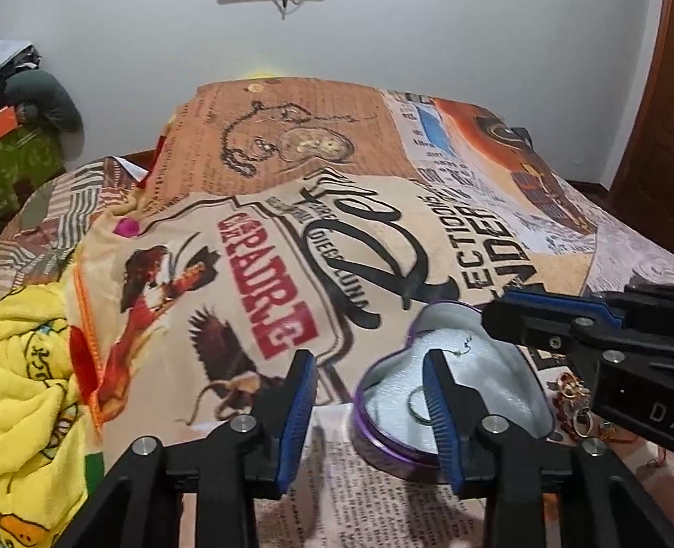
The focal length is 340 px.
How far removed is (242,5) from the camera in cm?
96.8

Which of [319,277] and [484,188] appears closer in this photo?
[319,277]

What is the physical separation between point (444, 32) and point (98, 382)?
1565 mm

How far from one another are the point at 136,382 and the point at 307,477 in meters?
0.154

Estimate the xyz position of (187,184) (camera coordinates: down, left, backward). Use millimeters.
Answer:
(-121, 207, -424)

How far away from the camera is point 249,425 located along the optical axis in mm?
79

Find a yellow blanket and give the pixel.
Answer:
[9,388]

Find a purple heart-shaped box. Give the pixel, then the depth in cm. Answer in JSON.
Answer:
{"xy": [397, 451], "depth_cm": 13.0}

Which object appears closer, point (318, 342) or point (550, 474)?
point (550, 474)

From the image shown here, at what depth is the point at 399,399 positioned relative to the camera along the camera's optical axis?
156 millimetres

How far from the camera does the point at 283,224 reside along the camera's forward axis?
28.0 centimetres

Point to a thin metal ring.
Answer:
[417, 405]

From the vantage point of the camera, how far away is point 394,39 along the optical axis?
114.0cm

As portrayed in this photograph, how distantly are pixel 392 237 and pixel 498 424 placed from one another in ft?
0.661

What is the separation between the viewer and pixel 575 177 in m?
1.696

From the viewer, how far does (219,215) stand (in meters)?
0.398

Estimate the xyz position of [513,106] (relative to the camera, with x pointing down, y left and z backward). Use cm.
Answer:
(-83.9, -85.3, -137.4)

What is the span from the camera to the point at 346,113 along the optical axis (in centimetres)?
61.9

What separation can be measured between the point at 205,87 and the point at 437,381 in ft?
2.419

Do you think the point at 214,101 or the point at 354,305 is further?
the point at 214,101
